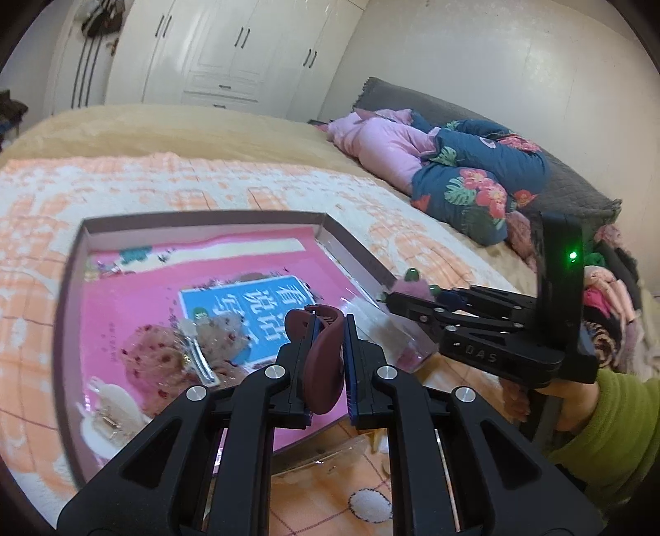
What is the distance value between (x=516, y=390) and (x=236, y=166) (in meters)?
0.545

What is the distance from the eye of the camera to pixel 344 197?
1.749 feet

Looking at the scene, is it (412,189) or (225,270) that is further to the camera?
(412,189)

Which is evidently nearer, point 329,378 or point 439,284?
point 329,378

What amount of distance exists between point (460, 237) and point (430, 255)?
29.8 centimetres

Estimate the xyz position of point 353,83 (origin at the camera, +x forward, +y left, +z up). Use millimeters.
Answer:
(2208, -257, 1905)

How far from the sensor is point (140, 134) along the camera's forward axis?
0.476m

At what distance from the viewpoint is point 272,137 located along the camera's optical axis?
0.861 m

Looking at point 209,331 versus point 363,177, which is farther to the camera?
point 363,177

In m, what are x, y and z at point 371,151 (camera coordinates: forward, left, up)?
(0.881, -0.155, 0.418)

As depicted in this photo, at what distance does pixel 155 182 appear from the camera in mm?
308

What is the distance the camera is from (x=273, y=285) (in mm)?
243

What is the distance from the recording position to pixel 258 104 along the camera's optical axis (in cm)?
219.4

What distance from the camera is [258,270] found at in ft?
0.835

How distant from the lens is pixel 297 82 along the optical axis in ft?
7.321

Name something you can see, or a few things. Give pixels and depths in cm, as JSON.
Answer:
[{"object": "shallow cardboard tray", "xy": [355, 264], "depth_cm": 31.1}, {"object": "maroon hair clip", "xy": [324, 363], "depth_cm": 8.4}]

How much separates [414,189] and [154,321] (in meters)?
0.762

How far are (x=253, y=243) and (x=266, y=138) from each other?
68.5cm
